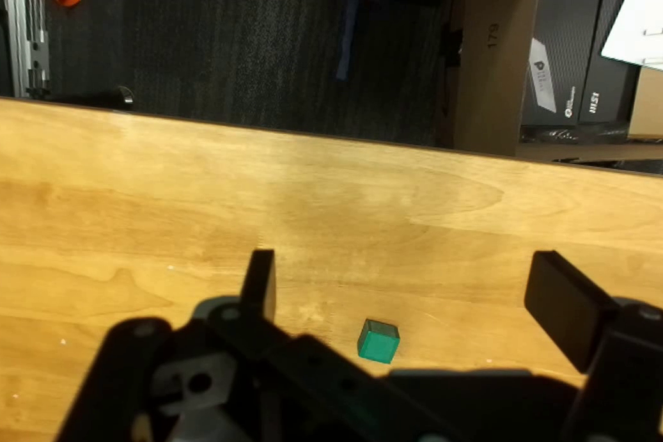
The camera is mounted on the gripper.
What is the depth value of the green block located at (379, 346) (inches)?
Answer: 18.8 inches
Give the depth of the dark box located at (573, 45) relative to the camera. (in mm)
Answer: 953 millimeters
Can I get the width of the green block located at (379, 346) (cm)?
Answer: 4.0 centimeters
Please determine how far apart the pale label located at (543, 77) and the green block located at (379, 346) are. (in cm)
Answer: 77.3 centimeters
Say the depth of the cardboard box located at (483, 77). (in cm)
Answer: 86.3 centimeters
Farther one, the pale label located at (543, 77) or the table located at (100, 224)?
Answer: the pale label
